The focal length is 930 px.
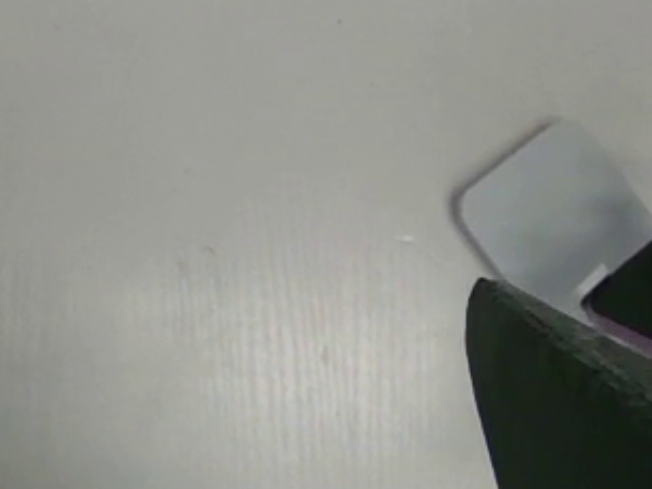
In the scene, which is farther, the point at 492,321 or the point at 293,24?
the point at 293,24

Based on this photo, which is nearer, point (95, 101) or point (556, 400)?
point (556, 400)

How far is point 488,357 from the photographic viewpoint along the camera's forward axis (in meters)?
0.143

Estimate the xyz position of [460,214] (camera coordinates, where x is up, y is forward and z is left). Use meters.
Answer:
(0.012, 0.373, -0.051)

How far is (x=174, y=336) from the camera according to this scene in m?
0.342

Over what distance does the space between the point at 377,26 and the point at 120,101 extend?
0.108m

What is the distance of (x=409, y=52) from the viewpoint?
1.240 feet

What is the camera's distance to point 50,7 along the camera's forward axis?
345mm

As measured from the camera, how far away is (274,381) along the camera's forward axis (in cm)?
35.0

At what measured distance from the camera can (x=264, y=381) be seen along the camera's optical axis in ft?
1.144

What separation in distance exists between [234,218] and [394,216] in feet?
0.207

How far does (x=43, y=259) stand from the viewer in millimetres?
334

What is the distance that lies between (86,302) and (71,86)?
83 mm

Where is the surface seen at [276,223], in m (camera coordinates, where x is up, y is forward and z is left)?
(0.008, 0.357, 0.020)

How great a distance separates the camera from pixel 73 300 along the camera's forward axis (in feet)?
1.099

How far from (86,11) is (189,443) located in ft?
0.553

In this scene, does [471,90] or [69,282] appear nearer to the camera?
[69,282]

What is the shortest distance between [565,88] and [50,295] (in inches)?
8.78

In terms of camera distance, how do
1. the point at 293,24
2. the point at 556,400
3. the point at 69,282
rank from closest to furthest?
the point at 556,400, the point at 69,282, the point at 293,24

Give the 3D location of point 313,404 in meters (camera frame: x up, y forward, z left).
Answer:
(-0.059, 0.352, 0.006)

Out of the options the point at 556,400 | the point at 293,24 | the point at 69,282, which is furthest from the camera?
the point at 293,24

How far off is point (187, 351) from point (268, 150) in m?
0.083

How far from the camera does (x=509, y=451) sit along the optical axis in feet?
0.438
